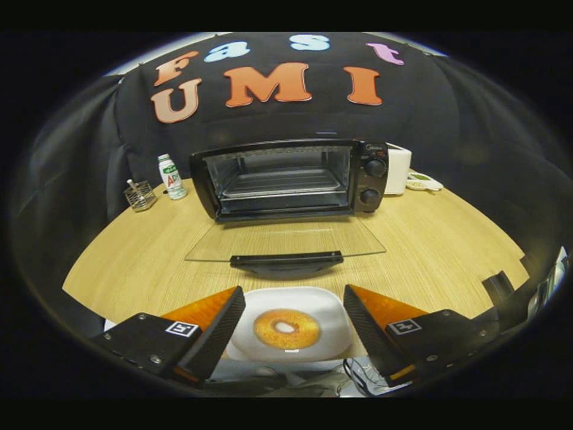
**Question:** Are the camera and the spot at pixel <148, 117> less than 40 centimeters apart? Return a boolean.
**Answer:** false

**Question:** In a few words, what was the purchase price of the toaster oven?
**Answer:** Cannot be determined from the photo.

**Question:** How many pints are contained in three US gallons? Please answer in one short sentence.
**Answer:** Three US gallons contain 24 US pints.

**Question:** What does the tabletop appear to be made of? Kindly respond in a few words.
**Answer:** Light-coloured wood or wood laminate.

**Question:** Do you think the white plate near <325, 304> or the desk near <433, 251> is closer to the camera?
**Answer:** the white plate

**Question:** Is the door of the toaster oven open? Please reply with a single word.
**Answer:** Yes

**Question:** Can you tell how far the spot at pixel <416, 333> is from the camera? A rough figure will do.
**Answer:** Somewhere near 6 centimeters.

**Question:** farther from camera: the toaster oven near <289, 178> than the spot at pixel <413, 289>? Return a boolean.
**Answer:** true

